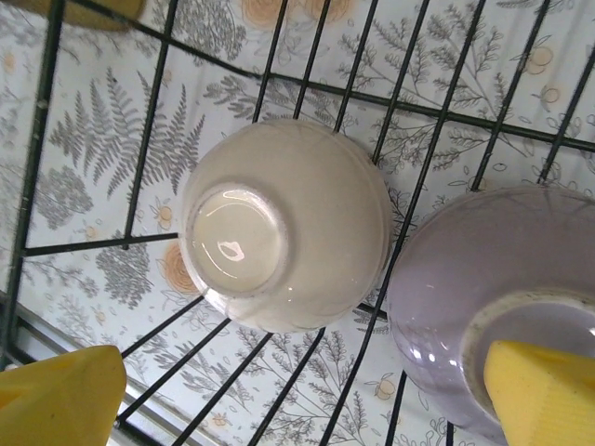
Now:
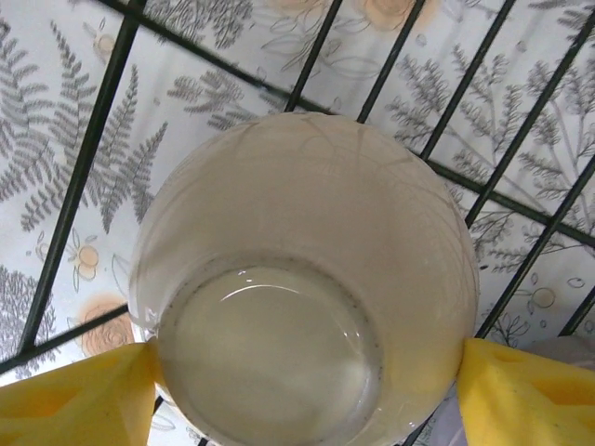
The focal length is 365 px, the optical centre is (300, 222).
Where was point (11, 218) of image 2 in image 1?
[121, 197]
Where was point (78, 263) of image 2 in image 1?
[160, 219]
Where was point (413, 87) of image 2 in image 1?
[351, 54]
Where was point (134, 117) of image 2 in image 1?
[185, 116]
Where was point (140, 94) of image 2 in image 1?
[188, 100]
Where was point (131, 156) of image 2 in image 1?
[186, 141]
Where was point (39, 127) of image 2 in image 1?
[134, 135]
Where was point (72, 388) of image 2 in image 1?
on the gripper
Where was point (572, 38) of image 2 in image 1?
out of view
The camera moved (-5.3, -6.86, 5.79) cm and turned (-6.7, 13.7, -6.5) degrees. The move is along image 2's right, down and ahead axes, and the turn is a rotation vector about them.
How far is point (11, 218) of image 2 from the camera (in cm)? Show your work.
Same point in image 1: (121, 197)
Lens distortion: small
Without the rotation = (121, 197) rotated by (6.7, -13.7, 6.5) degrees = (-2, 116)
Parallax in y = 116 - 218 = -102 px
Pixels from centre = 116 - 222 = -106 px
Depth = (focal length · move down - pixels from centre · move ahead) / parallax = (365 · (-6.86) - (-106) · 5.79) / (-102) = (-2503.9 - (-613.74)) / (-102) = -1890.16 / (-102) = 18.5 cm
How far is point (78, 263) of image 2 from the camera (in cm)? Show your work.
Same point in image 1: (160, 219)
Lens distortion: small
Without the rotation = (160, 219) rotated by (6.7, -13.7, 6.5) degrees = (49, 149)
Parallax in y = 149 - 263 = -114 px
Pixels from centre = 149 - 222 = -73 px
Depth = (focal length · move down - pixels from centre · move ahead) / parallax = (365 · (-6.86) - (-73) · 5.79) / (-114) = (-2503.9 - (-422.67)) / (-114) = -2081.23 / (-114) = 18.3 cm
